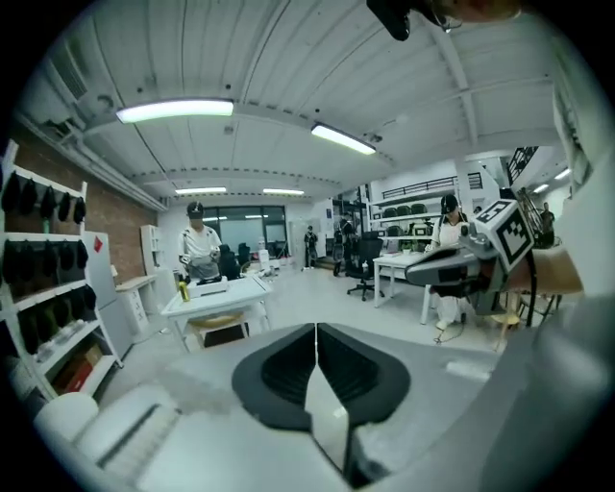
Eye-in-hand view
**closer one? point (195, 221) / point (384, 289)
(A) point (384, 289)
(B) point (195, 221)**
B

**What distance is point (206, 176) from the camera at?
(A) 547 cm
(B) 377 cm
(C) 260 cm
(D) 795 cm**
C

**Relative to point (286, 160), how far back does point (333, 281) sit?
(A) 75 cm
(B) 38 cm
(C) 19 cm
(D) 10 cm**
A

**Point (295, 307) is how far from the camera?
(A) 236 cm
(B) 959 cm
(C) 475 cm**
A

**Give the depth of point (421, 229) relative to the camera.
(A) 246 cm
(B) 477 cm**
A

